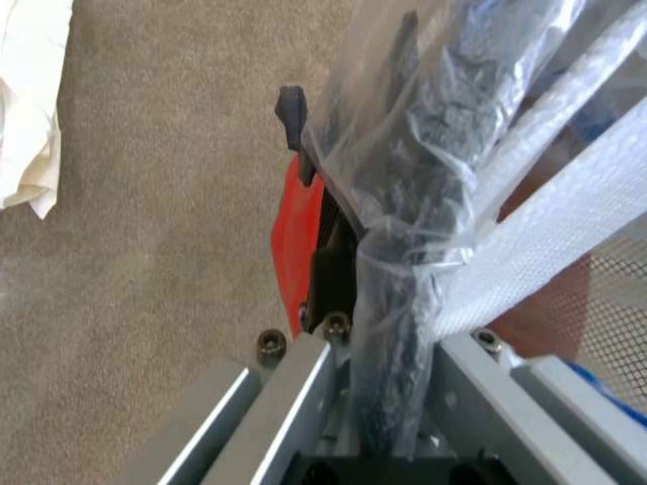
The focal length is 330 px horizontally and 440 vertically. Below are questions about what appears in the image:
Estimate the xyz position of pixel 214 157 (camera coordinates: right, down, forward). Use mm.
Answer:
(-143, -84, 439)

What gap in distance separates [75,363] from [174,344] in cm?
10.6

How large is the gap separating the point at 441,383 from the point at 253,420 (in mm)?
49

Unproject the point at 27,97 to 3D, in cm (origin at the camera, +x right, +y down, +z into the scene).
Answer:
(-30.7, -11.3, 34.1)

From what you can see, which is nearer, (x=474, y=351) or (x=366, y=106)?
(x=474, y=351)

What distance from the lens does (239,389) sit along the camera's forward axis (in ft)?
0.26

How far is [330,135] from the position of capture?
0.398 ft

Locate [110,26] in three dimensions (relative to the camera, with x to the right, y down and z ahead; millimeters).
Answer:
(-251, -192, 387)

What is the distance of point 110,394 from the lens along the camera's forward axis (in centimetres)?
38.0

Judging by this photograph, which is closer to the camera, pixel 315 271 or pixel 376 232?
pixel 376 232

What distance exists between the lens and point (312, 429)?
0.271 ft

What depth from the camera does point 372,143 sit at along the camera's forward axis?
97 millimetres

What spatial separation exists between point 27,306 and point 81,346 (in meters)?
0.06

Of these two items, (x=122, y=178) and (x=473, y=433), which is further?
(x=122, y=178)

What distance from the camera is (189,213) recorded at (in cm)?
42.3

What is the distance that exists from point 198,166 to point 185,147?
2.3 centimetres

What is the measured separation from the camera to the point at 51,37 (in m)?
0.35

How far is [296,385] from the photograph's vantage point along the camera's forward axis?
7.7 cm

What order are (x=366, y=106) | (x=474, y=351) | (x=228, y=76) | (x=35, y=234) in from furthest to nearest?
(x=228, y=76) → (x=35, y=234) → (x=366, y=106) → (x=474, y=351)

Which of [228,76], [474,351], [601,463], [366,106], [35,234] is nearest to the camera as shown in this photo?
[601,463]

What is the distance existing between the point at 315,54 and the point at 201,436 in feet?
1.55

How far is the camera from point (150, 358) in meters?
0.39

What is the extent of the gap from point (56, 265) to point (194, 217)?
152mm
